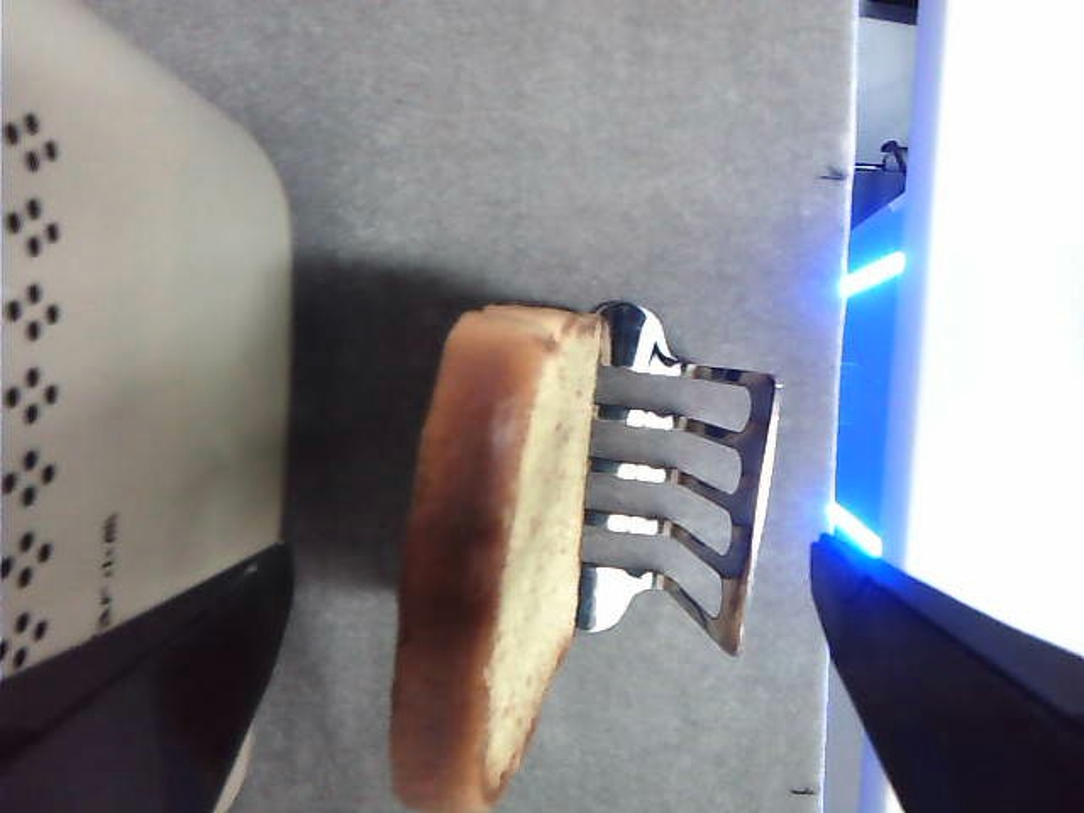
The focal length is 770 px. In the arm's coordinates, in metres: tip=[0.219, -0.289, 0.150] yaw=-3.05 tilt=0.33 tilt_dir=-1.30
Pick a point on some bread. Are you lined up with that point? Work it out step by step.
Bread: at (492, 549)
Spot straight below the gripper: (567, 511)
Error right in the picture ≈ -0.011 m
Error up in the picture ≈ 0.003 m
Picture right, in the arm's axes = (cos(yaw), sin(yaw)) = (cos(-3.05), sin(-3.05)) = (-0.996, -0.091)
Picture up, in the arm's axes = (-sin(yaw), cos(yaw)) = (0.091, -0.996)
Move = error right × picture right + error up × picture up = -0.011 × (-0.996, -0.091) + 0.003 × (0.091, -0.996) = (0.011, -0.002) m
Goal = tip + move = (0.219, -0.289) + (0.011, -0.002) = (0.230, -0.291) m
Length of the move = √(0.011² + (-0.002)²) = 0.011 m
Lined up (within 0.02 m)? 0.011 < 0.02, so yes
